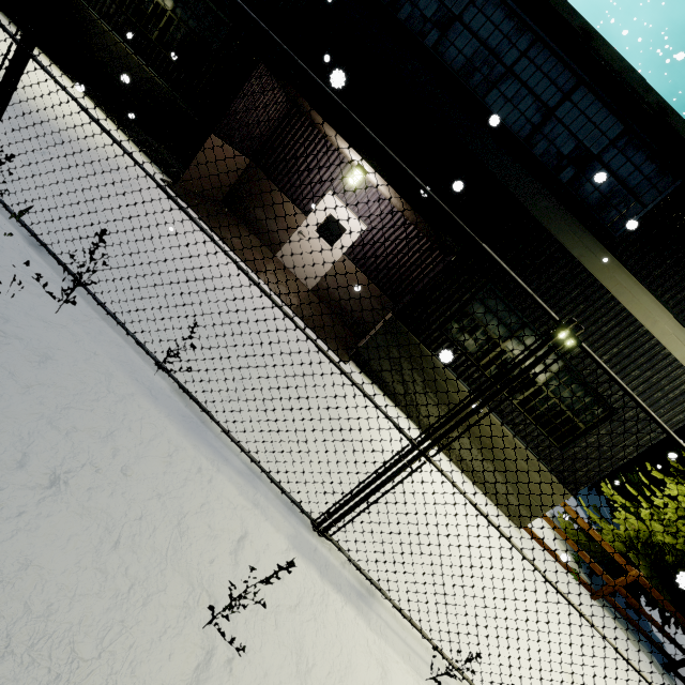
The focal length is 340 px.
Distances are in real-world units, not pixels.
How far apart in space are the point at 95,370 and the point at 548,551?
419 inches

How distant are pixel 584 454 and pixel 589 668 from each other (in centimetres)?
383

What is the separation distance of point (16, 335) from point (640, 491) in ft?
49.0

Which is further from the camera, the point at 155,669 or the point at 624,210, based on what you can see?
the point at 624,210

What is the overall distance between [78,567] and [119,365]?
1767 millimetres

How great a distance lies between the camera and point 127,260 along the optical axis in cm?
463

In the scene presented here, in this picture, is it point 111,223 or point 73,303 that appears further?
point 111,223

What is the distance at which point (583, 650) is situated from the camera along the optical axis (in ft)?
20.4

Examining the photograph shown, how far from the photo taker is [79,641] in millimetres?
1801

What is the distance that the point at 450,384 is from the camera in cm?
810

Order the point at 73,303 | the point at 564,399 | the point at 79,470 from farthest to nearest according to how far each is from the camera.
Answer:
the point at 564,399, the point at 73,303, the point at 79,470

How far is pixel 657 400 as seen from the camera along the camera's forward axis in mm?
7312

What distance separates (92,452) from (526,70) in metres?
9.26

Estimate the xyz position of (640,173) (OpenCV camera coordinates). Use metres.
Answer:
(5.84, -3.30, 6.71)

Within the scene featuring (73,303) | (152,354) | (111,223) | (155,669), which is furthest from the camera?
(111,223)

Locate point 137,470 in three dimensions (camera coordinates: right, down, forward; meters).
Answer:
(-1.59, 0.99, 2.66)

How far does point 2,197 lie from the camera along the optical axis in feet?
11.8

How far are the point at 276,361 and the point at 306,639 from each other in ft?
12.0

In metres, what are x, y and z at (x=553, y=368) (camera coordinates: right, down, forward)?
(4.77, 0.59, 7.73)

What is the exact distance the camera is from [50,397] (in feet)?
8.48

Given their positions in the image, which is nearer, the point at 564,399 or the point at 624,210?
the point at 624,210

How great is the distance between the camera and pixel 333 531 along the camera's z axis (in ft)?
11.5

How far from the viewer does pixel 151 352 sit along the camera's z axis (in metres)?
3.56
